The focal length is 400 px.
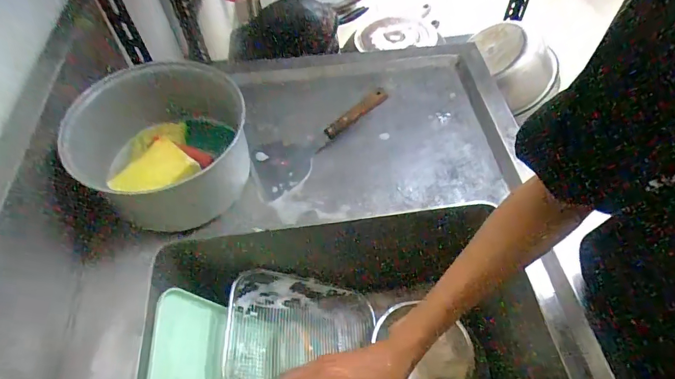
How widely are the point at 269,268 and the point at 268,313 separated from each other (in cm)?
10.4

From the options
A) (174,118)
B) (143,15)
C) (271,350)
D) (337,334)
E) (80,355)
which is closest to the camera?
(80,355)

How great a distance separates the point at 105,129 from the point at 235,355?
16.11 inches

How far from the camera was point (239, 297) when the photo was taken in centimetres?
69.9

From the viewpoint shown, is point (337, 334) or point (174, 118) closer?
point (174, 118)

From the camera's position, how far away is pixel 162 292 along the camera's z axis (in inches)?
22.83

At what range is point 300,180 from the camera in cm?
63.4

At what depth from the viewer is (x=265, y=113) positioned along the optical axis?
2.375 ft

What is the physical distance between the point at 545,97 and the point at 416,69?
17.03 inches

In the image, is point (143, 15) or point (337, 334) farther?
point (143, 15)

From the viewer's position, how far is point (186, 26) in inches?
44.12

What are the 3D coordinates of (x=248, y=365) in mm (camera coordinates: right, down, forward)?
(-149, 293, 666)

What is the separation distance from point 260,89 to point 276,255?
30.9cm

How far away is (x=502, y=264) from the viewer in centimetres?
38.2

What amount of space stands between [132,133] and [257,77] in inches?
9.33

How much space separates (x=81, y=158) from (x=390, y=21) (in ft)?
2.67

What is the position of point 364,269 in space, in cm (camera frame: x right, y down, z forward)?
(5.0, 14.5, 72.7)

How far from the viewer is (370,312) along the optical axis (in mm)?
820

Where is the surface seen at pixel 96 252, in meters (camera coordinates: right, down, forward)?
(-0.322, 0.085, 0.533)

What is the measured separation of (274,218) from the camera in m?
0.59

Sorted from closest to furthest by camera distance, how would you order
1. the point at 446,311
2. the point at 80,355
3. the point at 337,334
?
the point at 446,311 → the point at 80,355 → the point at 337,334

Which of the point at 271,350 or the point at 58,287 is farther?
the point at 271,350

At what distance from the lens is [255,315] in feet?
2.34
